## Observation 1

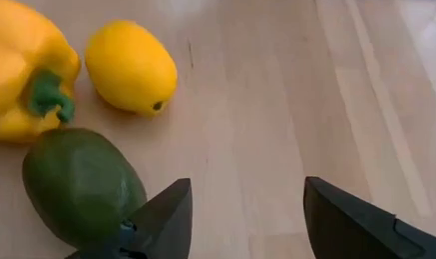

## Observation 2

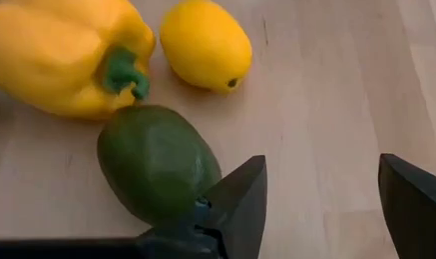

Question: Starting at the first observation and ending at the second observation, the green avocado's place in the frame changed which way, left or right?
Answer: Right.

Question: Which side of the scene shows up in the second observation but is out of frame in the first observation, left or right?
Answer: Left.

